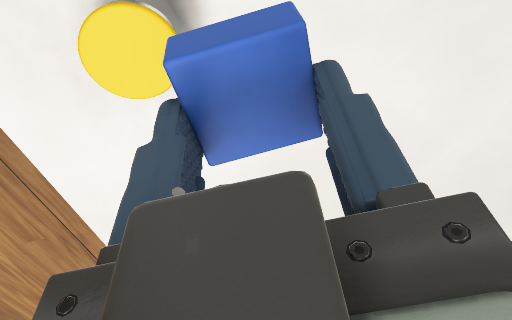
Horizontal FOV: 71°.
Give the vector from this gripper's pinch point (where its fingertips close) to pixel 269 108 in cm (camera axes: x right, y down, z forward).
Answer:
(0.7, 0.2, -0.8)

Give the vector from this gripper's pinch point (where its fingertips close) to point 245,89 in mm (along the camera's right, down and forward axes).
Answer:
(-3, -5, -15)

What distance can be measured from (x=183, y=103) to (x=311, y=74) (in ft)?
0.171

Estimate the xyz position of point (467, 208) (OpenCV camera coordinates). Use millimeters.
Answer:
(41, 9, 68)

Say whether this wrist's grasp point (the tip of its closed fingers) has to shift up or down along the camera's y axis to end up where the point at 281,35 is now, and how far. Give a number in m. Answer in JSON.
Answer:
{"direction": "up", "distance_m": 0.022}

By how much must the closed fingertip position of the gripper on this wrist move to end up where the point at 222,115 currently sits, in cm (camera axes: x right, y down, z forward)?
(-1.3, 0.5, -0.8)

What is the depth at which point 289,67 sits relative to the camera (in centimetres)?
13.8

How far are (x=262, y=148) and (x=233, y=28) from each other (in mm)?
53

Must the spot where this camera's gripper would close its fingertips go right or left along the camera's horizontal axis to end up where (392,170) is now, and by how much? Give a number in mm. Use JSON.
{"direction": "right", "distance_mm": 36}

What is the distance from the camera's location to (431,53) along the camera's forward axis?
19.68 inches

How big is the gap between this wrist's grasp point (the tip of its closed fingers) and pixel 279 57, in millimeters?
29

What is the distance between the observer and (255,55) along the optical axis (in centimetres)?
13.3

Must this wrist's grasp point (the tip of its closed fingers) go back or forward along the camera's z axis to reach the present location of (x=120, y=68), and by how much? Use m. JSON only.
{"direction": "forward", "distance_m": 0.218}

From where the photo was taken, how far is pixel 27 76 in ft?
1.481

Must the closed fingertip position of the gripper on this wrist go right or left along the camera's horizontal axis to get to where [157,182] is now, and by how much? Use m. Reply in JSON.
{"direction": "left", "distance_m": 0.030}

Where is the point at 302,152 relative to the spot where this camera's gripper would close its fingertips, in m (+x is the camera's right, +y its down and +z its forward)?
(0.078, 0.011, 0.432)

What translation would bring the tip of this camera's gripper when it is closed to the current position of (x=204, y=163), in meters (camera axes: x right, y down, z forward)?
(-0.082, 0.029, 0.422)

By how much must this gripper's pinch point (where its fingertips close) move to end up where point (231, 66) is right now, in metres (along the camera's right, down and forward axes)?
(-0.008, -0.012, -0.022)

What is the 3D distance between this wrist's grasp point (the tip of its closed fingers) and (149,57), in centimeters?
25.5

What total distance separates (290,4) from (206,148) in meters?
0.069
